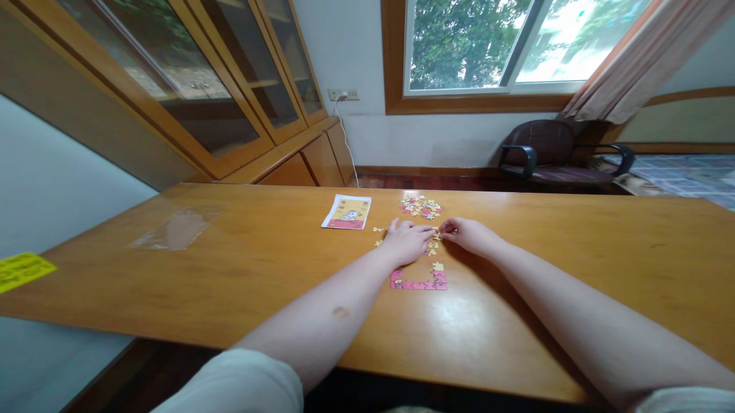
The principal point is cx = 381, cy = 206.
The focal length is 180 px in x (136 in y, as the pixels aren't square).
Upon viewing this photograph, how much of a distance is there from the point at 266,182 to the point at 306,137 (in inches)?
19.91

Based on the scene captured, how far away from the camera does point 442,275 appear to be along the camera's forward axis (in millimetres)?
340

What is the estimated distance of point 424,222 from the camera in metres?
0.45

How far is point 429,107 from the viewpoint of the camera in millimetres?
1422

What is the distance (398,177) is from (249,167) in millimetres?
1395

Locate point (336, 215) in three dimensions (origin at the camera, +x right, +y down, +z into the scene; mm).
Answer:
(-123, 34, 488)

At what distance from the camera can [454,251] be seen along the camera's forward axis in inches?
15.02

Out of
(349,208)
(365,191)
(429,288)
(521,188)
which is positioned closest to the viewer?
(429,288)

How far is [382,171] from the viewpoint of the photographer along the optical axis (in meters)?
1.90

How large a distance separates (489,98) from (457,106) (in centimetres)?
22.8

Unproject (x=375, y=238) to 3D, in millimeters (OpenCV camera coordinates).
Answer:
(-16, 101, 415)

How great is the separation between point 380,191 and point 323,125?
1066 millimetres

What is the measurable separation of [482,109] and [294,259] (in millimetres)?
1889

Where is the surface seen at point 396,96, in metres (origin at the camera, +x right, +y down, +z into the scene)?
(0.105, -1.106, 1.360)

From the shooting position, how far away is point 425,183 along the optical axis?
186.4 centimetres

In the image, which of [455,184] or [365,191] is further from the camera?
[455,184]

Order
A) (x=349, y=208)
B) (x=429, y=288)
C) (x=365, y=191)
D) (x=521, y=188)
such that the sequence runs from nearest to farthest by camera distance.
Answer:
(x=429, y=288) < (x=349, y=208) < (x=365, y=191) < (x=521, y=188)

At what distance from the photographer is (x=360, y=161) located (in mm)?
1817

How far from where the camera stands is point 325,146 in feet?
4.12

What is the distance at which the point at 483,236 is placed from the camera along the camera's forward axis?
1.049 feet

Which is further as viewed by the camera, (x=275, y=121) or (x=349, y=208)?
(x=275, y=121)

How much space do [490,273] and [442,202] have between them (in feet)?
0.85

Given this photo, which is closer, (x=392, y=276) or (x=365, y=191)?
(x=392, y=276)
